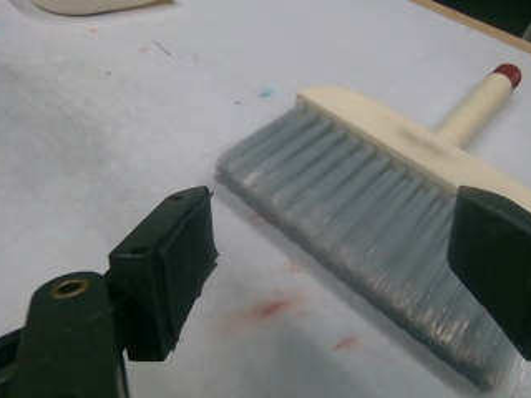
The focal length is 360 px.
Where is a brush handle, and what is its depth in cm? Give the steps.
Pixel: (480, 105)
Edges: (470, 94), (492, 115)
Apparent size = √((492 - 470)² + (115 - 94)²) = 30 px
Physical size ≈ 2.1 cm
Depth = focal length · physical size / apparent size = 360 · 2.1 / 30 = 25.2 cm
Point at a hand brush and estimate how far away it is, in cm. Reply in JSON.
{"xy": [345, 173], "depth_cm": 17.5}
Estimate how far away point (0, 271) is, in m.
0.14
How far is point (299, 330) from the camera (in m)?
0.14
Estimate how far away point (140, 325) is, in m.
0.07
